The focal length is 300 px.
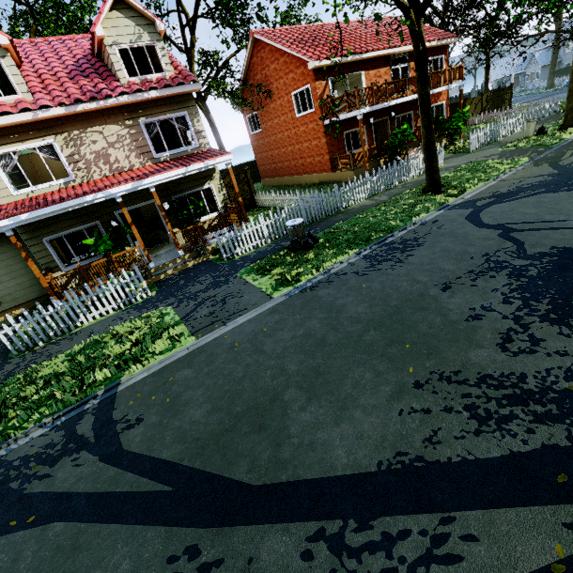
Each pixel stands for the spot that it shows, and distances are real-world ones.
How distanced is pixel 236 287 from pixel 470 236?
6.90 m

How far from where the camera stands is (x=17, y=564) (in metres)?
3.65

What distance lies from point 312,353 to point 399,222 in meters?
7.30

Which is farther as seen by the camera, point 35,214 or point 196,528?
point 35,214

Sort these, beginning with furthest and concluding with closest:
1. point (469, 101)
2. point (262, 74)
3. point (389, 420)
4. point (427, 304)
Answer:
point (469, 101)
point (262, 74)
point (427, 304)
point (389, 420)

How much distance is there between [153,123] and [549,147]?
61.7 feet

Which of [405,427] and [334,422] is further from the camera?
[334,422]

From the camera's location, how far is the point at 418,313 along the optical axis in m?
5.91

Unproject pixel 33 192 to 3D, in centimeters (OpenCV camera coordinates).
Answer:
(-905, -337, 1097)

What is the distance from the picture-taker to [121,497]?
4.07 metres

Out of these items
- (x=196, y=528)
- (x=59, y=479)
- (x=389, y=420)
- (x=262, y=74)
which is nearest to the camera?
(x=196, y=528)

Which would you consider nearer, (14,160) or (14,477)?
(14,477)

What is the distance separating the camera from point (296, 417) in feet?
14.7

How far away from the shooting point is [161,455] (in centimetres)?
452

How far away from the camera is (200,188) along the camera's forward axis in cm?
1392

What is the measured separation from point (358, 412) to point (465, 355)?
197cm

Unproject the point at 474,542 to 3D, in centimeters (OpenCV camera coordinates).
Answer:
(174, 236, 271)

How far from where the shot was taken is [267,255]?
1113cm

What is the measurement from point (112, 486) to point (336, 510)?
3.22 meters

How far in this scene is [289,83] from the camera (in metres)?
19.4

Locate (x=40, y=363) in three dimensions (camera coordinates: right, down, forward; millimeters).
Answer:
(-6401, 2029, 7919)

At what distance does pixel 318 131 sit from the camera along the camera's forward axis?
62.7ft

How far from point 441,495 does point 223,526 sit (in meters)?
2.44
